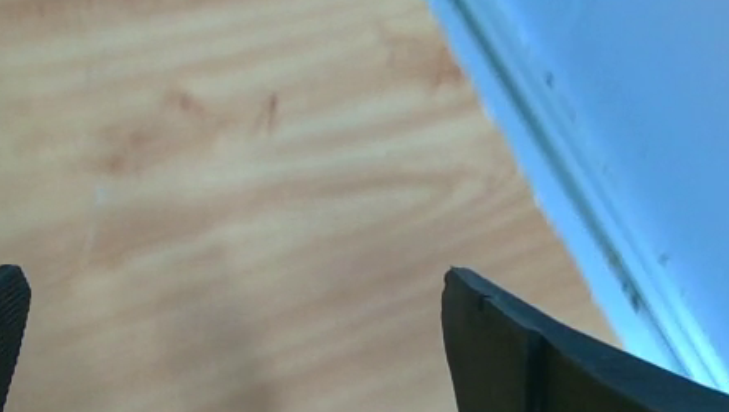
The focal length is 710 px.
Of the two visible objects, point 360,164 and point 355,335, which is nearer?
point 355,335

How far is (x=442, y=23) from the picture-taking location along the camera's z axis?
0.39 metres

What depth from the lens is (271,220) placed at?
293mm

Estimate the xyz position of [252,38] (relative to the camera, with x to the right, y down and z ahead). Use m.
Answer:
(-0.054, -0.079, 0.329)

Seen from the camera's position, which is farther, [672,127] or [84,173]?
[672,127]

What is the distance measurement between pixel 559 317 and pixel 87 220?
201 millimetres

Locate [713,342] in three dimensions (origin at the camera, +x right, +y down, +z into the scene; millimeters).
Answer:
(174, 69, 387)

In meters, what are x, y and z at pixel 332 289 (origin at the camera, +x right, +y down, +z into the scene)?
(-0.014, 0.034, 0.289)

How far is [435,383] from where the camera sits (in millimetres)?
286

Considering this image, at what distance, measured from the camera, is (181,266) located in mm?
273

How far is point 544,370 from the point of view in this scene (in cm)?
10.1

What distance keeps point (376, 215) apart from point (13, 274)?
190mm

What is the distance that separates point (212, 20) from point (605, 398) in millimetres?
283

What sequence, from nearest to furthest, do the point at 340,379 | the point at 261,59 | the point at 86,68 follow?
the point at 340,379 < the point at 86,68 < the point at 261,59

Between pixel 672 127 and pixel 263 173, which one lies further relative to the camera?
pixel 672 127

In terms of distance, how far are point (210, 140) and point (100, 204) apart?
0.06m

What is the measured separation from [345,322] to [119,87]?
0.14 m

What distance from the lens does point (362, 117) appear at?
1.079 ft

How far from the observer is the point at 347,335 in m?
0.28

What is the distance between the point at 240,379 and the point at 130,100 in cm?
12.8

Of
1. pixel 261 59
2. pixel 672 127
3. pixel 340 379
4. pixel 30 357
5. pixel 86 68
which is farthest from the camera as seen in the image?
pixel 672 127

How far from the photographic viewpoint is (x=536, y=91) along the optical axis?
39.6 centimetres

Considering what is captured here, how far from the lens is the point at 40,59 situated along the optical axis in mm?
291
